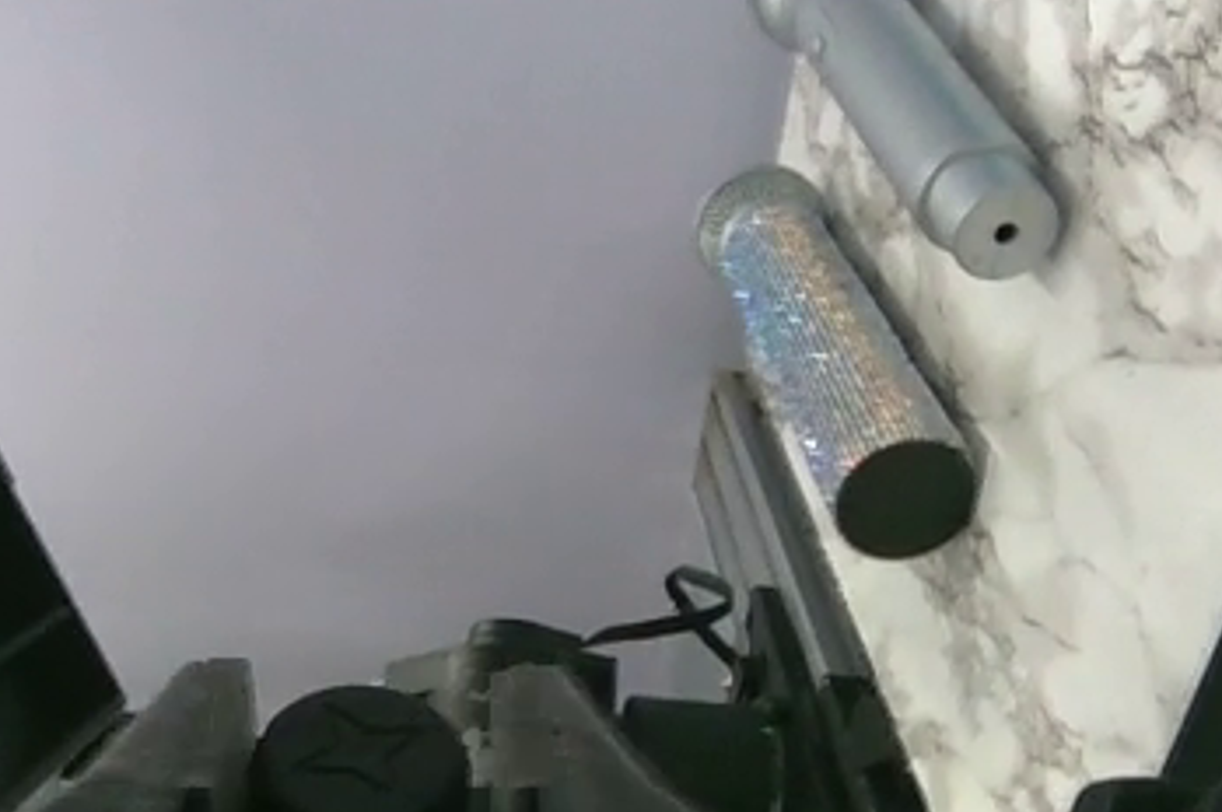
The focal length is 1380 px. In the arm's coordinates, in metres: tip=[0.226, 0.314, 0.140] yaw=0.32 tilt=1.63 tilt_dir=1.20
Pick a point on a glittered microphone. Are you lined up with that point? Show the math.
Glittered microphone: pixel (852, 404)
Spot straight below the gripper: right of the image
Gap right in the image ≈ 0.020 m (measured in the arm's xy plane; from this camera angle, the point appears left of the landing spot)
Gap up in the image ≈ 0.218 m
Image right, in the arm's axes = (cos(yaw), sin(yaw)) = (cos(0.32), sin(0.32)) = (0.949, 0.315)
Image up, in the arm's axes = (-sin(yaw), cos(yaw)) = (-0.315, 0.949)
Move = gap right · image right + gap up · image up = 0.020 · (0.949, 0.315) + 0.218 · (-0.315, 0.949) = (-0.050, 0.213) m
New position = tip + move = (0.226, 0.314) + (-0.050, 0.213) = (0.176, 0.527) m
Distance to move = √((-0.050)² + 0.213²) = 0.219 m
Lined up (within 0.02 m)? 0.219 ≥ 0.02, so no
